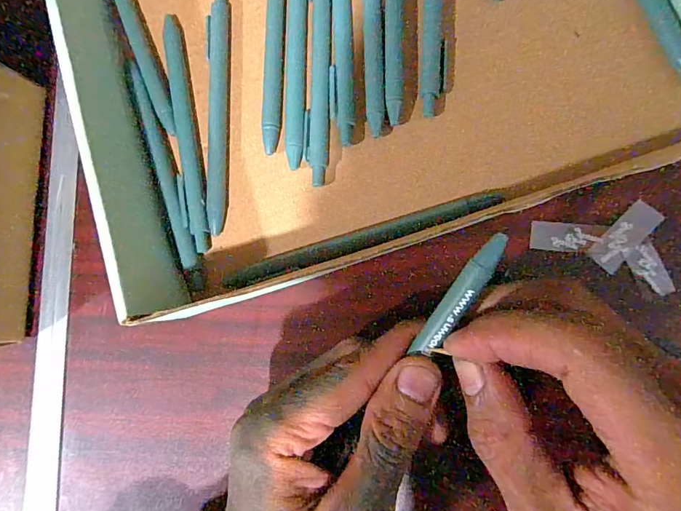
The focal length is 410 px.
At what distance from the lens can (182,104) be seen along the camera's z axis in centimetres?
23.6

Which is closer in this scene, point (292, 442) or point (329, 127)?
point (292, 442)

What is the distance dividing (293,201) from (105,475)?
0.603ft

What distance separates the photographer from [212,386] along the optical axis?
0.23 metres

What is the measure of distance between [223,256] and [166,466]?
11.8cm

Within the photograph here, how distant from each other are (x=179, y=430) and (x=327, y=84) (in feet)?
0.68

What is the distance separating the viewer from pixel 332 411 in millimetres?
162

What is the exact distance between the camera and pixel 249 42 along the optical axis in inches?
9.38

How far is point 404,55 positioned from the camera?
0.729 feet

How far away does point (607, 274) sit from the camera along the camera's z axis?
0.21m

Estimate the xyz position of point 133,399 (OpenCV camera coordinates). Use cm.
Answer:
(-11.8, 8.1, 23.5)

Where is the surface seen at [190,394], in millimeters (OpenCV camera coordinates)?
(-84, 77, 231)

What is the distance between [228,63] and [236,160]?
5.9 cm

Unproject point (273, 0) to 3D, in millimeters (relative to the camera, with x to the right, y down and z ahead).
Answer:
(-40, -149, 232)

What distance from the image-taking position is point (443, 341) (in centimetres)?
16.2

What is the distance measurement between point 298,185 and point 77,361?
0.16 metres

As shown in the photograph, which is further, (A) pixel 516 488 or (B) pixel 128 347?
(B) pixel 128 347

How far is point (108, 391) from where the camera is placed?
23.6 centimetres

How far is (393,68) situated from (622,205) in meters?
0.14

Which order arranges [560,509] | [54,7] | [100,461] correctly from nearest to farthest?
[560,509] → [54,7] → [100,461]

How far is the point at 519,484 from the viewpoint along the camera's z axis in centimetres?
14.7

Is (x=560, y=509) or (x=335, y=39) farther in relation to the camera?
(x=335, y=39)

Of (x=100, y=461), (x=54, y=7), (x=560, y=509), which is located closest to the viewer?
(x=560, y=509)
